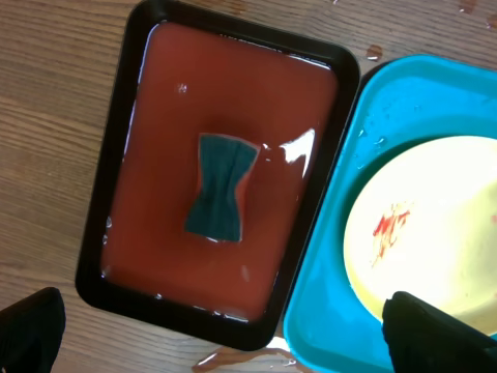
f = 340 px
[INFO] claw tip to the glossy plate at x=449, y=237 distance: 29.8 centimeters
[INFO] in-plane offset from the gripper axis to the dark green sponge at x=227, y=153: right by 0.2 centimeters / down by 2.8 centimeters
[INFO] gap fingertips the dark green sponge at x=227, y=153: 20.0 centimeters
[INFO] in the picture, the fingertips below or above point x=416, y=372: above
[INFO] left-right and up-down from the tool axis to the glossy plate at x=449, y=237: right by 20.8 centimeters / down by 10.5 centimeters
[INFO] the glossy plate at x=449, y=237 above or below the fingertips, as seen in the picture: above
